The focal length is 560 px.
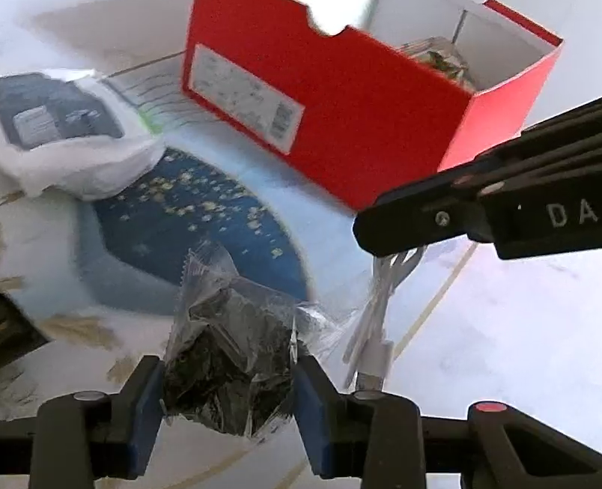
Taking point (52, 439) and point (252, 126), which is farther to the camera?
point (252, 126)

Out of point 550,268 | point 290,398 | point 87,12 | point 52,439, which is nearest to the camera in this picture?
point 52,439

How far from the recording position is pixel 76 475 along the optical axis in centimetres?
6.9

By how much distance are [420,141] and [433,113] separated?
19mm

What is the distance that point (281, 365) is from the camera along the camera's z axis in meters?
0.128

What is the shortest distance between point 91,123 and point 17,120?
0.138ft

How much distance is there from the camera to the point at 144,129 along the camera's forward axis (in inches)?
11.38

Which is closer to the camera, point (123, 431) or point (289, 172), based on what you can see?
point (123, 431)

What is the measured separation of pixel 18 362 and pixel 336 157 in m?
0.223

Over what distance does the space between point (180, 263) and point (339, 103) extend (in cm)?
13.6

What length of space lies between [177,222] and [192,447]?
136 millimetres

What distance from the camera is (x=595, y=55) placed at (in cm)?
165.9

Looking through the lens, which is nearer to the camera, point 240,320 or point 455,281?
point 240,320

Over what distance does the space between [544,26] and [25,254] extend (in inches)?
75.94

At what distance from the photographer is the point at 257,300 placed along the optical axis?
0.136 m

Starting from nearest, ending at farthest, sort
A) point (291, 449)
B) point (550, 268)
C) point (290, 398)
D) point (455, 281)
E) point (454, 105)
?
point (290, 398)
point (291, 449)
point (454, 105)
point (455, 281)
point (550, 268)

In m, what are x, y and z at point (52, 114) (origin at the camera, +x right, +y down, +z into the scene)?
(-0.135, -0.072, 0.281)

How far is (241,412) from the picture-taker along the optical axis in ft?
0.412

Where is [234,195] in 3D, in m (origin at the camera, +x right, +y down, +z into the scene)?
(-0.040, -0.030, 0.337)

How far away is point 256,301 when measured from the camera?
0.136 meters

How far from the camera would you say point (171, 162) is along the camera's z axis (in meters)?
0.345

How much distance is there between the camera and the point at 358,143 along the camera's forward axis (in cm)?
33.6

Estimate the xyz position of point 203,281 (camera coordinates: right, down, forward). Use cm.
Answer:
(-2.4, 0.9, 13.8)
